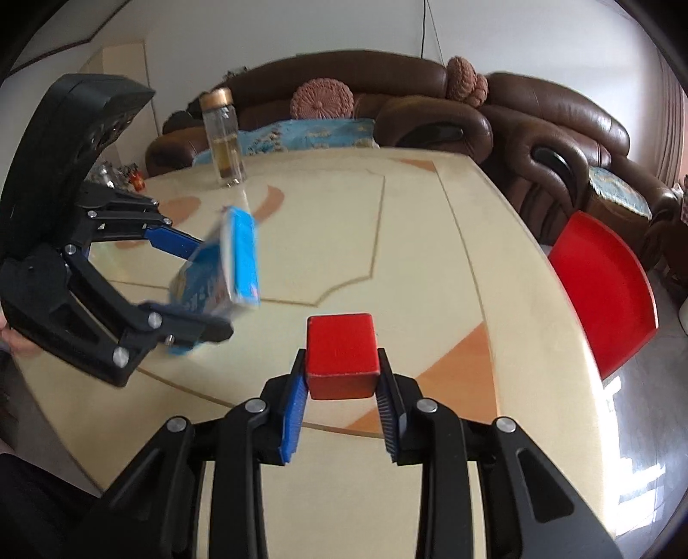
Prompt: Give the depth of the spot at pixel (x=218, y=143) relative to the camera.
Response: 42.2 cm

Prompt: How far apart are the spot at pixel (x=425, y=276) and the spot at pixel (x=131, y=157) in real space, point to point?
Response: 279.9 cm

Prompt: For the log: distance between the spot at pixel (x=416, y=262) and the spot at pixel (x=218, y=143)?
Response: 44.4 cm

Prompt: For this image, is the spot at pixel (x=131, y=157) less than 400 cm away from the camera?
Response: Yep

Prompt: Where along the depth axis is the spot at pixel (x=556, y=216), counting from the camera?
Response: 91.3 cm

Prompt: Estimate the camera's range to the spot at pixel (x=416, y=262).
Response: 25.1 cm

